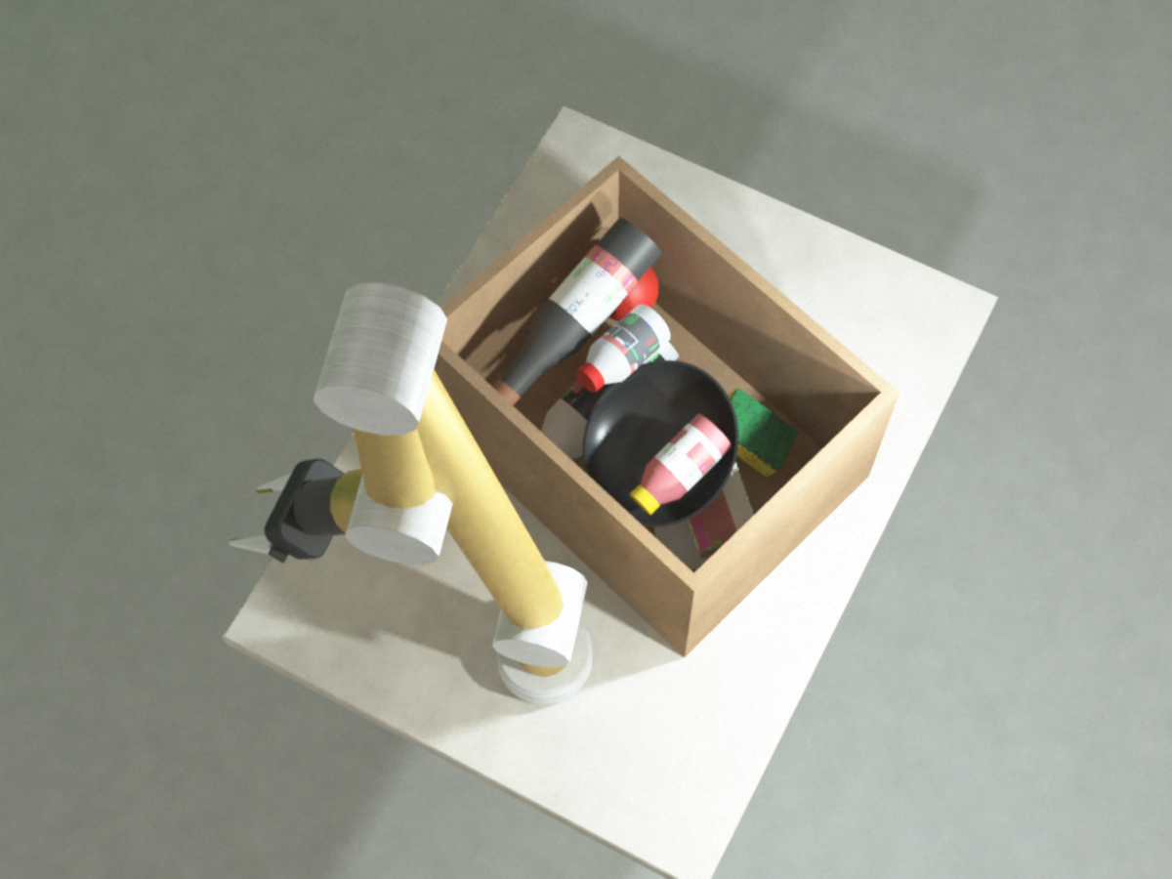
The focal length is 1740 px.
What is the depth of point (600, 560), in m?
1.863
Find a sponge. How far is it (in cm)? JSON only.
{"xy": [761, 434], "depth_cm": 192.3}
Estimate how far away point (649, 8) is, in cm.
328.0
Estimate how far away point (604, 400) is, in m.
1.864
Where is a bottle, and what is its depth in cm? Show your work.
Location: (580, 305)
Endpoints: (502, 395), (642, 232)
Size in the image = sqrt((642 - 502)**2 + (395 - 232)**2) = 215 px
Actual size ~ 22.6 cm
Distance from the camera = focal length * actual size / size in the image = 1740 * 22.6 / 215 = 182.9 cm
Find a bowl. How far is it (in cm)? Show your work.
Location: (648, 427)
Endpoints: (607, 387), (720, 491)
Size in the image = sqrt((720 - 607)**2 + (491 - 387)**2) = 154 px
Actual size ~ 16.9 cm
Distance from the camera = focal length * actual size / size in the image = 1740 * 16.9 / 154 = 190.9 cm
